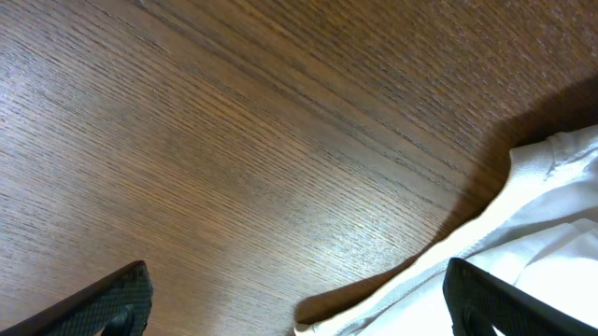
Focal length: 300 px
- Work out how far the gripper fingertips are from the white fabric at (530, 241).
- 136 mm.
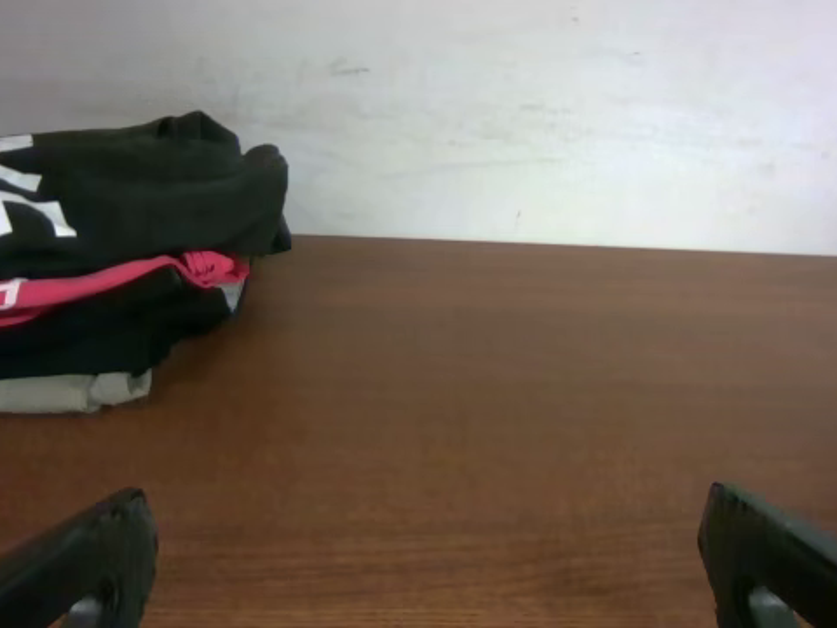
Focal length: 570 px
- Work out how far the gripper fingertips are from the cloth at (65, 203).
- 378 mm.
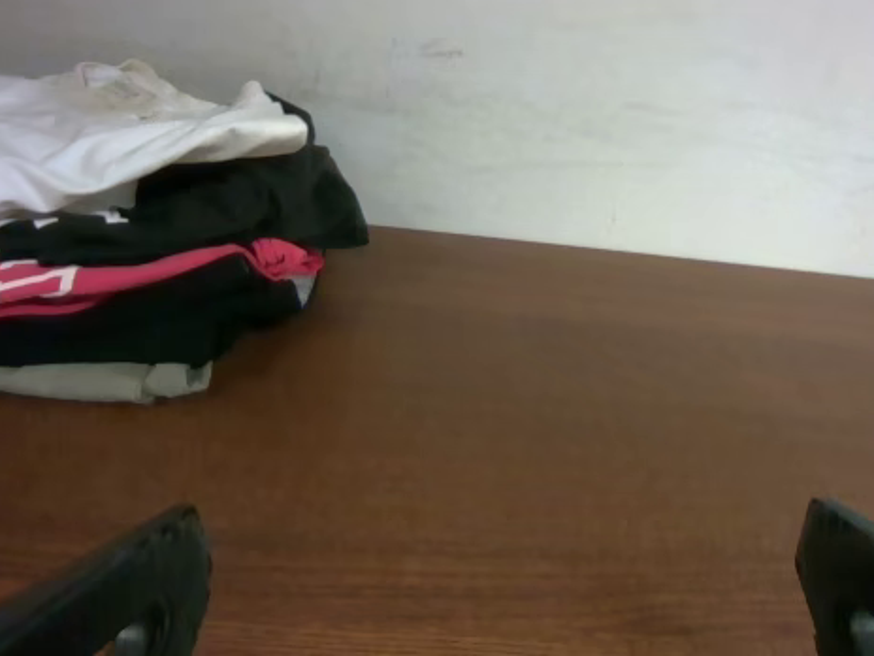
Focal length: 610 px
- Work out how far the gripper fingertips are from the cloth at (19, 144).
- 392 mm.
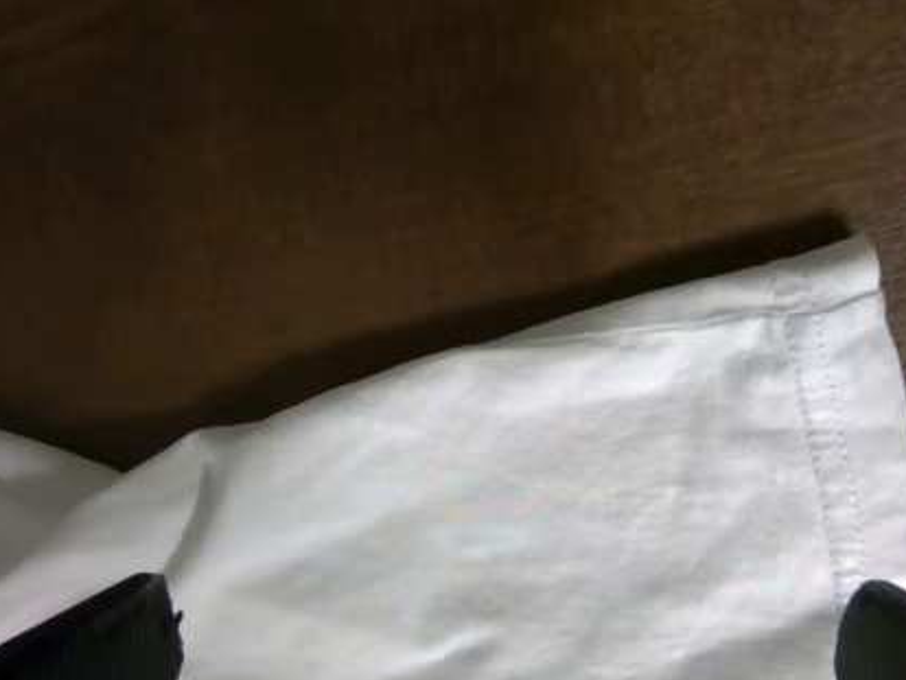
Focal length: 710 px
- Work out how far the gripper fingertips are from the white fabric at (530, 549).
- 88 mm.
